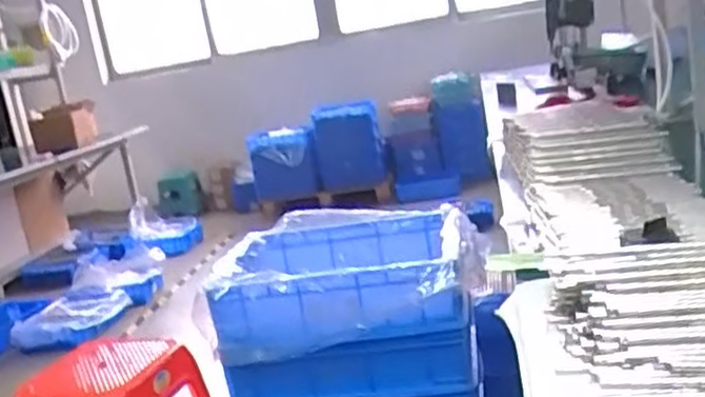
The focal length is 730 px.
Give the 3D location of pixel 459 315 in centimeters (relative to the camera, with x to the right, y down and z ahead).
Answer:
(16.2, 17.7, 111.1)

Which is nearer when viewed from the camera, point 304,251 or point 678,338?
point 678,338

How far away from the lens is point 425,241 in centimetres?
137.2

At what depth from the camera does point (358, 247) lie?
1.43 metres

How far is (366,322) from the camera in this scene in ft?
3.77

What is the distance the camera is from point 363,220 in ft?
4.62

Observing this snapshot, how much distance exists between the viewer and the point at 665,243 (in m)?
0.73

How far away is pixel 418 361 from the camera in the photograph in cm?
114.5

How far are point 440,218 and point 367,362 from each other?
0.31 m

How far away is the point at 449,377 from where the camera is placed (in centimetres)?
113.6

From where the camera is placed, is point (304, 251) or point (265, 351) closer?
point (265, 351)

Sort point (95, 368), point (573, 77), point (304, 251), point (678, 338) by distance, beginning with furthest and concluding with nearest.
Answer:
point (573, 77)
point (95, 368)
point (304, 251)
point (678, 338)

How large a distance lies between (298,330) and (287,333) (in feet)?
0.06

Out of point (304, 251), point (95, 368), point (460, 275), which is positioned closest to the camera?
point (460, 275)

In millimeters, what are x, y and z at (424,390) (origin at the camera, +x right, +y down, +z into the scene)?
(113, 301, 1151)

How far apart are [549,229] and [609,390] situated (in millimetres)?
472

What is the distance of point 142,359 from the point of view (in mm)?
1641

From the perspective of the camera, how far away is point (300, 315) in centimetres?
116.4

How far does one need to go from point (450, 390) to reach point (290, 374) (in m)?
0.26

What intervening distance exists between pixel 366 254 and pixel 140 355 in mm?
605

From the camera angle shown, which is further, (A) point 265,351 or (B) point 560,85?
(B) point 560,85

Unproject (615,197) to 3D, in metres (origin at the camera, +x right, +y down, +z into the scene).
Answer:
(0.401, -0.002, 1.119)

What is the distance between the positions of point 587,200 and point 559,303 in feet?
1.17
